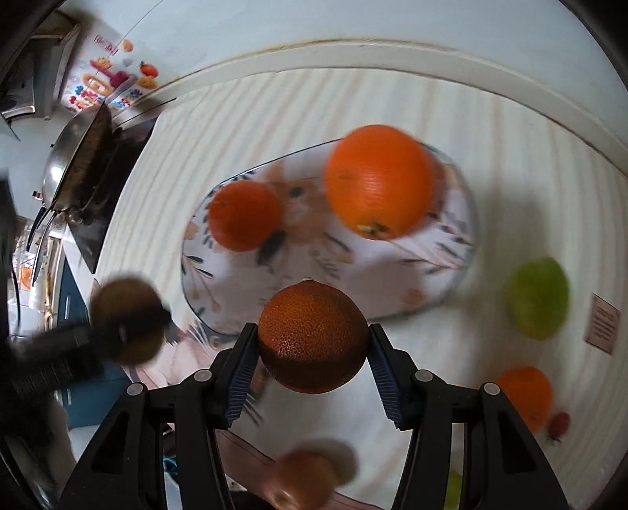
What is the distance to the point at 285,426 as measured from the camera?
19.4cm

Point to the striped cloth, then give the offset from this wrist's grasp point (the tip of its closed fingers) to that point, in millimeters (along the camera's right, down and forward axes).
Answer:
(491, 149), offset (179, -155, 45)

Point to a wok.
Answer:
(75,157)

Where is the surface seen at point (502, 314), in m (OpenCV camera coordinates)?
(0.156, 0.040, 0.152)

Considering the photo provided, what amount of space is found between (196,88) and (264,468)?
0.660m

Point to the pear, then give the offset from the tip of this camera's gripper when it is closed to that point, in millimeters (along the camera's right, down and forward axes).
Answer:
(124, 294), offset (-101, -22, -29)

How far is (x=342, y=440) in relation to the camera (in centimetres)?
17.5

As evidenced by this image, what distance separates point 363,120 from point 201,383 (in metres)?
0.271

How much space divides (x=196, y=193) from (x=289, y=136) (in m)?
0.145

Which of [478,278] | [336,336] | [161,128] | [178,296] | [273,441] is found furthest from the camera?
[161,128]

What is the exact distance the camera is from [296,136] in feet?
0.831

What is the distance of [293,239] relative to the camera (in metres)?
0.220

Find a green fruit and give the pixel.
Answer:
(538, 302)

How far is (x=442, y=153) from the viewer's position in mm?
192

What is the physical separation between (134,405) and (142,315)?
0.050 meters

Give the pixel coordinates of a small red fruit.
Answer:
(558, 424)

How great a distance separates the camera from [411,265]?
0.178 metres

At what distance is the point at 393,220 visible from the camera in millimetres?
136

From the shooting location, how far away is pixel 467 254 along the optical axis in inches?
5.81

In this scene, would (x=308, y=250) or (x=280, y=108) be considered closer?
(x=308, y=250)

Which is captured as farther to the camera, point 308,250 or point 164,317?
point 308,250

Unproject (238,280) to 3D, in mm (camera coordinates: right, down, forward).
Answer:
(-72, 14, 231)

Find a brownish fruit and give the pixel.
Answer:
(306, 479)
